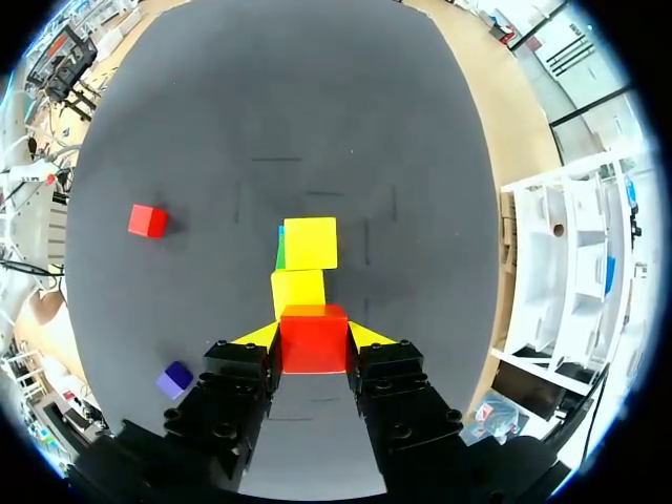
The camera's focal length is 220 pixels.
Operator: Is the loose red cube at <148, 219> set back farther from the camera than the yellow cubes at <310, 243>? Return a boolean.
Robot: true
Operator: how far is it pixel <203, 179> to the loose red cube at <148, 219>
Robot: 7.3 centimetres
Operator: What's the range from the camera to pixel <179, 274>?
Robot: 19.8 centimetres
